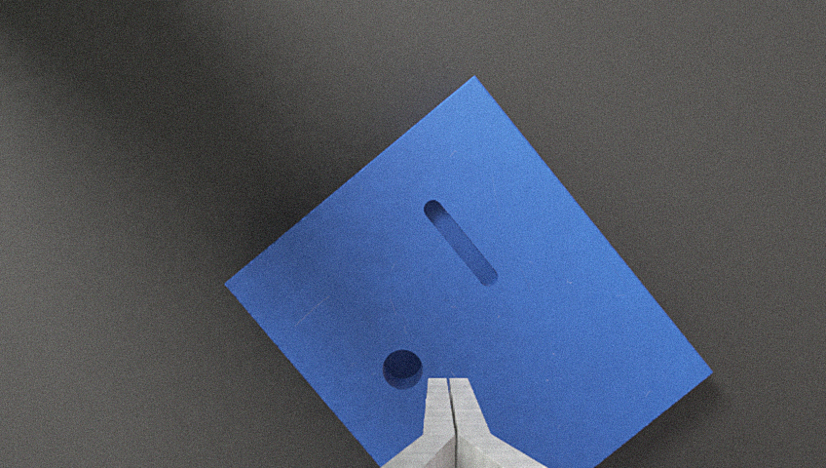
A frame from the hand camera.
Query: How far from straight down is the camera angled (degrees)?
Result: 4°.
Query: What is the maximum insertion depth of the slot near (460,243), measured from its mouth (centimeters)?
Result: 0.6 cm.
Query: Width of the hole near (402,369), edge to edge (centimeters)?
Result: 1.3 cm.
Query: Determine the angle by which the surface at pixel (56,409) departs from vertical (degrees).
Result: 90°.
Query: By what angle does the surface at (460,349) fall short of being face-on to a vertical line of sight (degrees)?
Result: 0°.
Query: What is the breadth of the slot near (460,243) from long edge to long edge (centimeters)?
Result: 0.6 cm.
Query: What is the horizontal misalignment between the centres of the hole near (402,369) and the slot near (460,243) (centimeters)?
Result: 4.6 cm.
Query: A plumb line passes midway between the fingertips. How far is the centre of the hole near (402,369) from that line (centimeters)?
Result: 1.3 cm.
